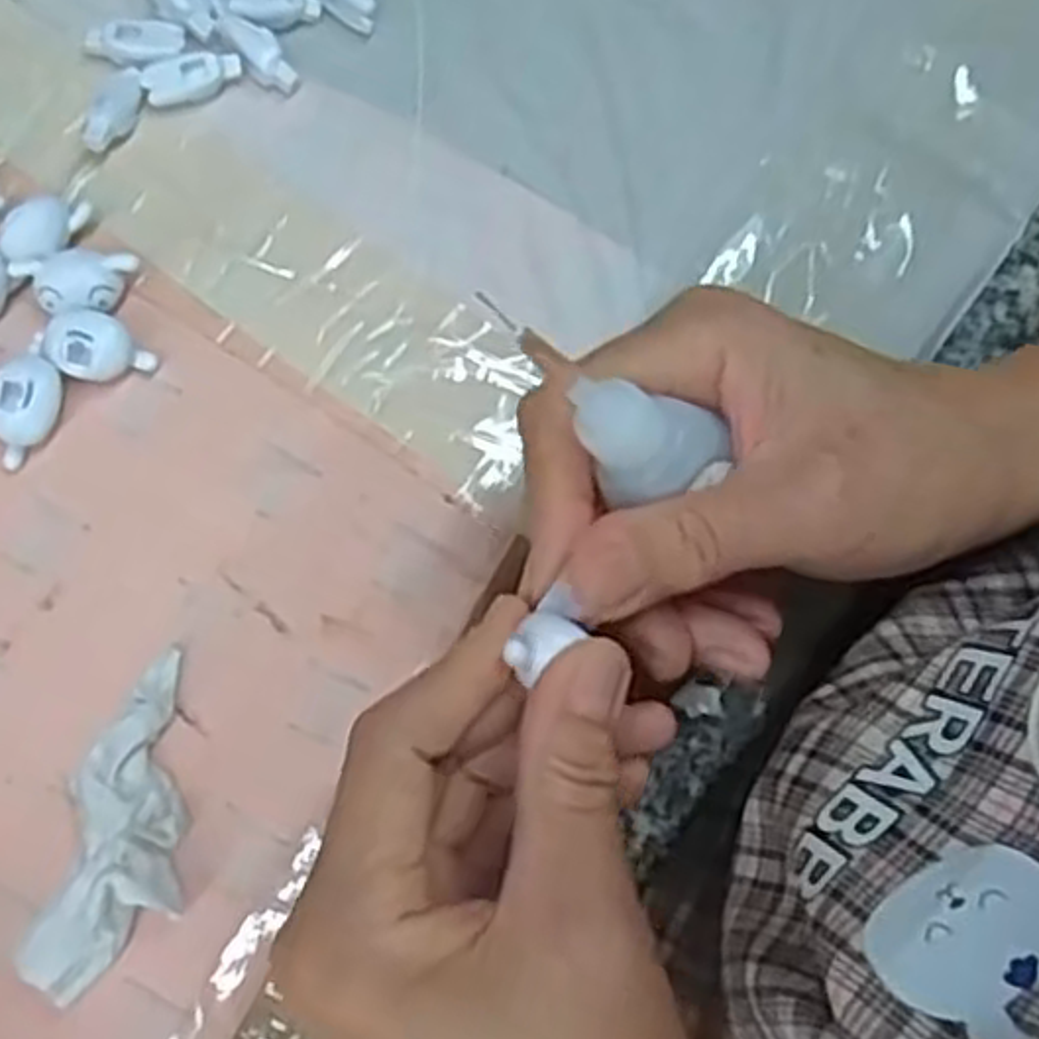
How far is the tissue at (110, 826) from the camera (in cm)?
28.5
